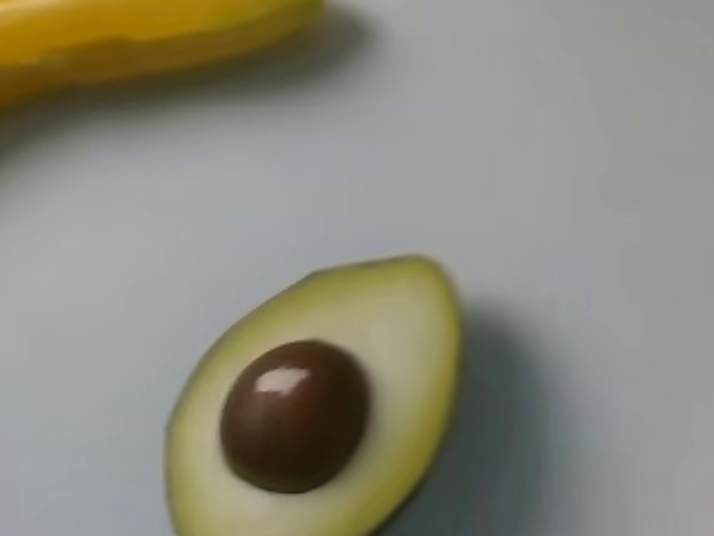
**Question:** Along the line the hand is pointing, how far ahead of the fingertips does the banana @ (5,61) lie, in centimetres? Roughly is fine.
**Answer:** About 23 centimetres, forward only.

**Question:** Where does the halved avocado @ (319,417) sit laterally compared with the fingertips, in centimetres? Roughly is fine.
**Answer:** That's 3 centimetres left.

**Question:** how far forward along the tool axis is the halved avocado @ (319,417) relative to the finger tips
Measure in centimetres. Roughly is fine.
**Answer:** 17 centimetres ahead.

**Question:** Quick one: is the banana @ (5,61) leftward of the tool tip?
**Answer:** yes

